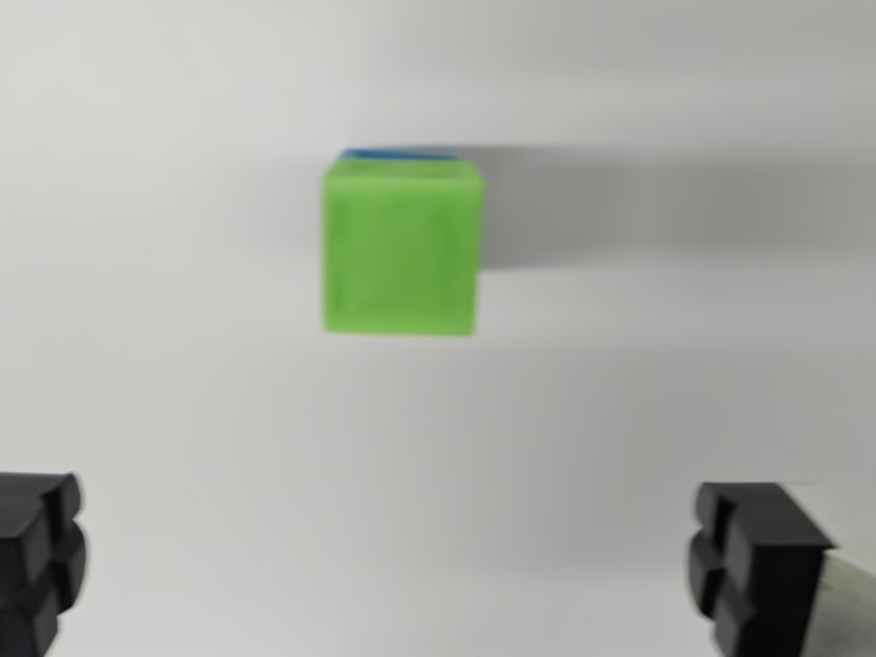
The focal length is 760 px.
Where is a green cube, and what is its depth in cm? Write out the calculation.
Location: (403, 217)
Edge pixels: (324, 242), (478, 247)
Size in pixels = √((478 − 324)² + (247 − 242)²) = 154 px
True size ≈ 5.1 cm
Distance from the camera = focal length × true size ÷ size in pixels = 760 × 5.1 ÷ 154 = 25.2 cm
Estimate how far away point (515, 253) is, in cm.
36.3
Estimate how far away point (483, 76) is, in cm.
34.0
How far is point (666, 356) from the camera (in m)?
0.377
